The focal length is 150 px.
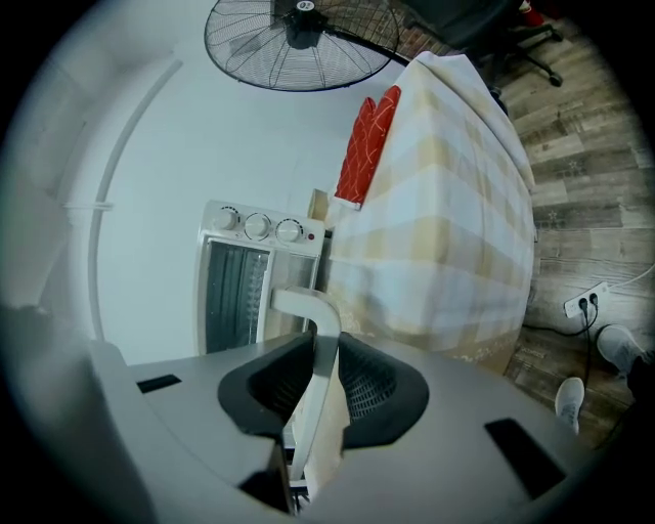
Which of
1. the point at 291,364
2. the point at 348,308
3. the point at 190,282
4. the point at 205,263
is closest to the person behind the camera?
the point at 291,364

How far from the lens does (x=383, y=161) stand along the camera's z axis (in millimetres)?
157

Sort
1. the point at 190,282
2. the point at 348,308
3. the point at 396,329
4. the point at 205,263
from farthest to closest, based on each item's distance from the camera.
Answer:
the point at 190,282
the point at 205,263
the point at 348,308
the point at 396,329

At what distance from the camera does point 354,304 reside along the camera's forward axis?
6.91 inches

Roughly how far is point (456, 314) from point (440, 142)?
125 mm

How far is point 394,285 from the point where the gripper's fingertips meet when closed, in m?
0.068

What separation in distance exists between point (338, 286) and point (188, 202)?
76.8 centimetres

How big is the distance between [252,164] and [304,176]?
24.8 cm

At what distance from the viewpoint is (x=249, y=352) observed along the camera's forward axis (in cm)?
6.8

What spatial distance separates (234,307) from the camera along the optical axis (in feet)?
1.406

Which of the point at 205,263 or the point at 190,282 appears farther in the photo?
the point at 190,282

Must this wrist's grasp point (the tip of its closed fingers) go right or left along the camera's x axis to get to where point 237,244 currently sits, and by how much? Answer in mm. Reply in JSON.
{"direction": "left", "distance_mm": 163}

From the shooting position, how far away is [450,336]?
0.266ft

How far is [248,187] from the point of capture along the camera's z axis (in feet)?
1.969

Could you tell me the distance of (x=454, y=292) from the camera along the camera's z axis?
0.269 feet

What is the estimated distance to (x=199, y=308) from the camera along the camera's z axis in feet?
0.815

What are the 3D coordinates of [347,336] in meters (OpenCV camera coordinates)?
(0.014, 0.052, 0.097)

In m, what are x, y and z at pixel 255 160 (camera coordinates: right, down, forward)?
(-0.328, -0.449, 0.599)

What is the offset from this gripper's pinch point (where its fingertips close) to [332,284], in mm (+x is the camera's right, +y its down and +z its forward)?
(16, -7, 170)

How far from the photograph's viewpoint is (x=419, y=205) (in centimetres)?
9.9

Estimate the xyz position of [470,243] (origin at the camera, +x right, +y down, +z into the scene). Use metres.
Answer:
(0.100, -0.011, 0.085)

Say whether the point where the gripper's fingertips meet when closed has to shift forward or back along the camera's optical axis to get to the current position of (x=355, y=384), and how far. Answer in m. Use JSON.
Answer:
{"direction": "back", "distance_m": 0.024}

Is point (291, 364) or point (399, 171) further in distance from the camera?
point (399, 171)

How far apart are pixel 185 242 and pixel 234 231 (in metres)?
0.534

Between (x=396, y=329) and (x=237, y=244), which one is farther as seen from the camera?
(x=237, y=244)

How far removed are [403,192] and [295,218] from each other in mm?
217

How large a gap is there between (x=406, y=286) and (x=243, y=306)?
0.514m
